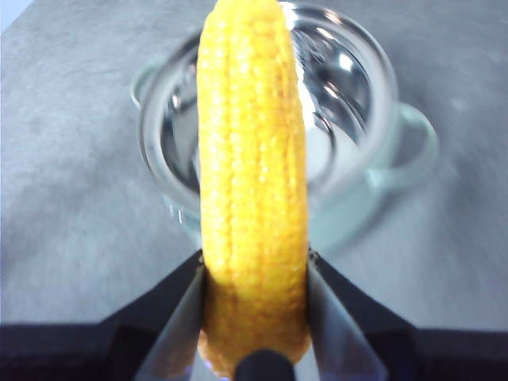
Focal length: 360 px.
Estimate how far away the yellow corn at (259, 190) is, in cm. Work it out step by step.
Physical size ≈ 3.3 cm
Edges: (200, 190), (307, 190)
Apparent size = 307 − 200 = 107 px
Depth = focal length × physical size ÷ apparent size = 360 × 3.3 ÷ 107 = 11.1 cm
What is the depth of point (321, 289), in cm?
10.4
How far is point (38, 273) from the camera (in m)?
0.46
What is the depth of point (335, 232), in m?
0.34
